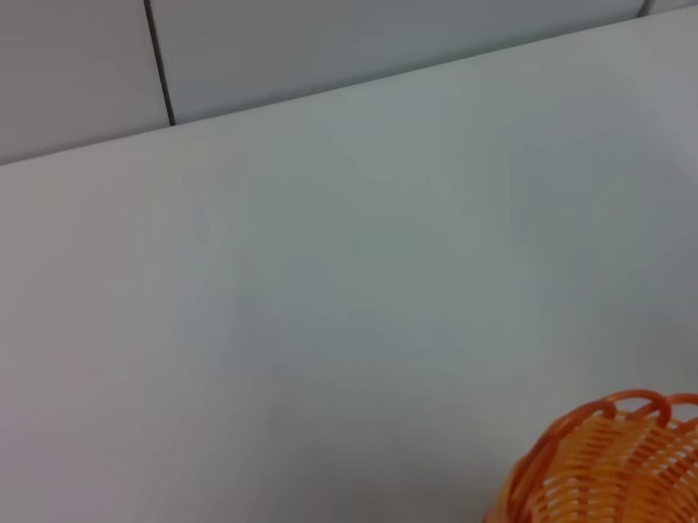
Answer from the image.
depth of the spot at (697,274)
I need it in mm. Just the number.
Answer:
411
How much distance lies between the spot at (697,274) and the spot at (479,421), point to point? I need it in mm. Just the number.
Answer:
168
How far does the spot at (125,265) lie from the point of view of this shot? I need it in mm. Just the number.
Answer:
407
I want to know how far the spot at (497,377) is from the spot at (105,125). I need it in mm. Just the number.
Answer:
300
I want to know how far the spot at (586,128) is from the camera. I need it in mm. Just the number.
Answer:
461
